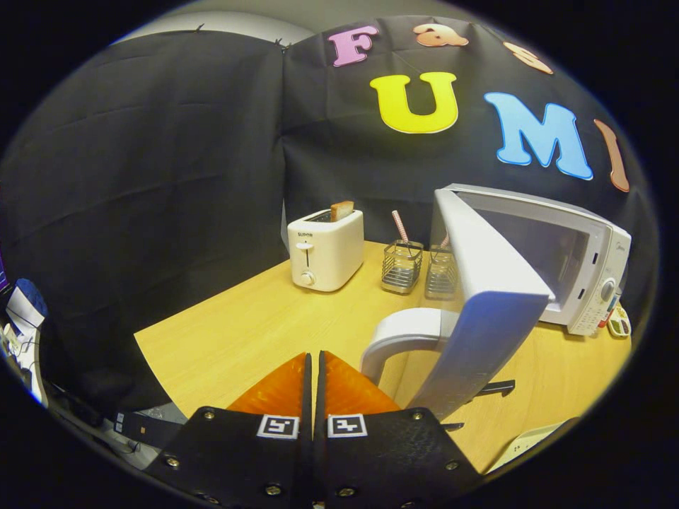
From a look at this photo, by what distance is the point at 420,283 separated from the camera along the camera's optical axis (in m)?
0.52

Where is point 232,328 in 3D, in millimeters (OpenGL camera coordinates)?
(-206, -164, -393)

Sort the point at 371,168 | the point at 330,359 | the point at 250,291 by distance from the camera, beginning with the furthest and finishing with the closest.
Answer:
the point at 371,168, the point at 250,291, the point at 330,359

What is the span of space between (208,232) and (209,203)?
0.12 meters

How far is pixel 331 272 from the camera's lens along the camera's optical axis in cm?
48.6

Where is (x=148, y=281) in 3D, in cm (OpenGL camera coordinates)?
(-63.1, -9.7, -57.2)

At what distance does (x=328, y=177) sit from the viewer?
875 millimetres

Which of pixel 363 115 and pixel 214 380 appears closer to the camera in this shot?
pixel 214 380

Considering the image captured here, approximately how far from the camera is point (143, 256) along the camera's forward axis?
0.55m

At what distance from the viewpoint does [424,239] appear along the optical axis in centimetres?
77.2

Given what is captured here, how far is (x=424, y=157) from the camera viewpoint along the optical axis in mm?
668

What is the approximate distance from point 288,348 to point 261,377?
3.02 inches

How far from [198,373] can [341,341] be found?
9.70 inches

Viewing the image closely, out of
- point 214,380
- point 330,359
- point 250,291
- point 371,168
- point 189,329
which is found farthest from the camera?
point 371,168

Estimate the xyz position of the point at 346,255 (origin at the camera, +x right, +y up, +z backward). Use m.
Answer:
(0.015, -0.003, -0.515)

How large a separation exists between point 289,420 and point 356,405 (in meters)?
0.03

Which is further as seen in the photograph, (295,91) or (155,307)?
(295,91)

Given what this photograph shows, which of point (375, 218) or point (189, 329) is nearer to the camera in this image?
point (189, 329)

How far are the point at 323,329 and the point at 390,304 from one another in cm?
15.1

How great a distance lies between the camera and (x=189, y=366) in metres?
0.28

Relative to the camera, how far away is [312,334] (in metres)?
0.38

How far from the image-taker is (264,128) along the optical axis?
80.8 cm

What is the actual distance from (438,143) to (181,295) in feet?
3.50
